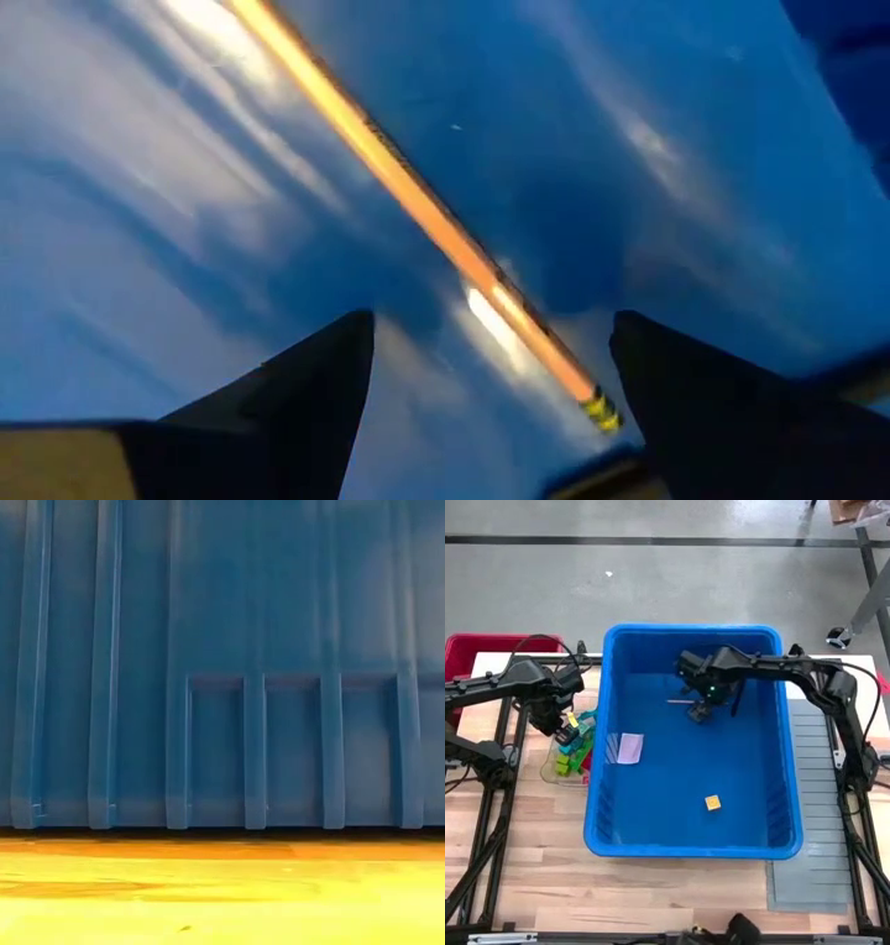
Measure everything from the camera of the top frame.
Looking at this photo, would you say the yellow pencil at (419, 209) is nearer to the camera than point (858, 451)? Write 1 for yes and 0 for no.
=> 0
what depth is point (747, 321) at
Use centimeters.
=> 12.7 centimeters
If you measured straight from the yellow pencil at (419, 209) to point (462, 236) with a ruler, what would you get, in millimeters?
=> 13 millimeters
